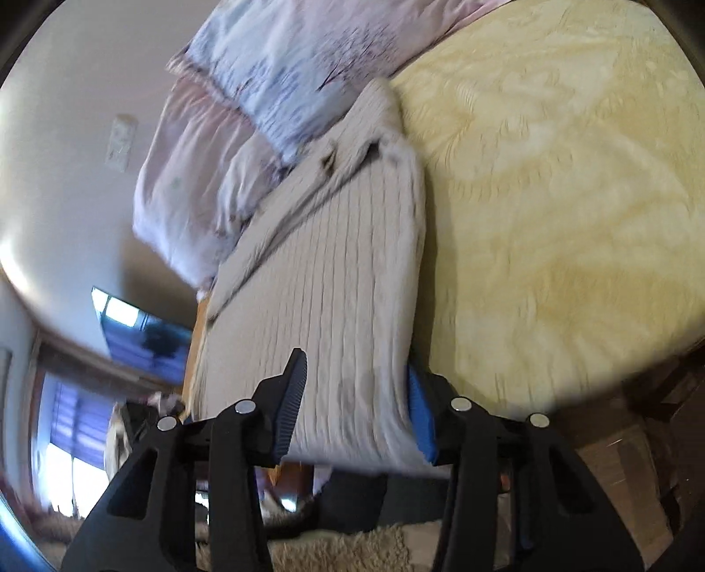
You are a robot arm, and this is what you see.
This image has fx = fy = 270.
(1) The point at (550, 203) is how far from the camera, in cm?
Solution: The distance from the camera to the point at (550, 203) is 9.4cm.
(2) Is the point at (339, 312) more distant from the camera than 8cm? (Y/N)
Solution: Y.
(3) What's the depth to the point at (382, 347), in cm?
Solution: The camera sees the point at (382, 347) at a depth of 13.3cm.
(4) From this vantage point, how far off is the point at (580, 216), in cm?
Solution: The z-distance from the camera to the point at (580, 216) is 8.0cm.
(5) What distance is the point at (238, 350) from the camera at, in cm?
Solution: Looking through the camera, the point at (238, 350) is about 30.9cm away.
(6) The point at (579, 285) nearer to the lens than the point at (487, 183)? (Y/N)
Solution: Y.
